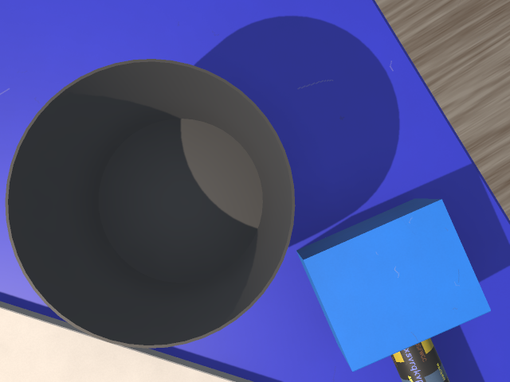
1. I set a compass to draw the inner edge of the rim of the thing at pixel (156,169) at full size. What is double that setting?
approximately 11 centimetres
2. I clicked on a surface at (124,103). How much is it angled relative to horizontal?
approximately 83°
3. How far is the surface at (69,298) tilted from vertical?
approximately 4°
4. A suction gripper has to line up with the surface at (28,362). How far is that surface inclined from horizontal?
approximately 0°
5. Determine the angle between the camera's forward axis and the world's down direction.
approximately 0°
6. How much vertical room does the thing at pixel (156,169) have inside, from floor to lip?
approximately 9 centimetres
